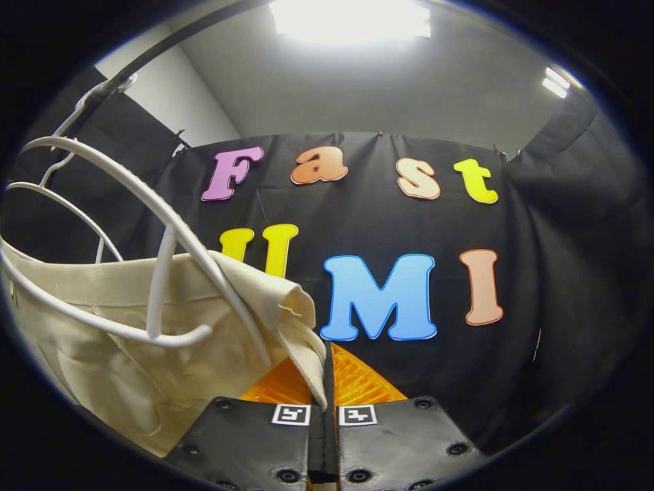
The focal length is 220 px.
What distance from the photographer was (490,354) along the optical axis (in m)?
0.478

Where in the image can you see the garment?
[172,327]

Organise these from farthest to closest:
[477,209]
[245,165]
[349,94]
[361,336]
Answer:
[349,94] > [245,165] > [477,209] > [361,336]

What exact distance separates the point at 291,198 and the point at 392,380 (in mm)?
768

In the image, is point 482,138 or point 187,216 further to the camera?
point 482,138

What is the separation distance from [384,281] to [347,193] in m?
0.379

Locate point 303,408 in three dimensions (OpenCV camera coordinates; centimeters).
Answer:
(-0.9, 7.1, 6.1)

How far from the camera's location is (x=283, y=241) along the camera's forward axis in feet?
2.374

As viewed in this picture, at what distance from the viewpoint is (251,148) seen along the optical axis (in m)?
0.902

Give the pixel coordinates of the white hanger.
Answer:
[173, 222]

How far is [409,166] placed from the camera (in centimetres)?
79.8

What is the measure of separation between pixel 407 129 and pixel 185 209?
212.6 cm

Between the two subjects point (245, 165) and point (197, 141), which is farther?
point (197, 141)

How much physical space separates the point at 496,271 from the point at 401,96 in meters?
1.827

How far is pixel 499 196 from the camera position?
2.295ft

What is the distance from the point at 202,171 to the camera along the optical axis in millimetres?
885

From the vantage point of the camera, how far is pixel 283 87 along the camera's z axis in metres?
1.461

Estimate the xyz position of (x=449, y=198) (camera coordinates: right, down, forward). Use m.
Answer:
(0.469, -0.207, 0.721)

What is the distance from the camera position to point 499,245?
61.9 cm
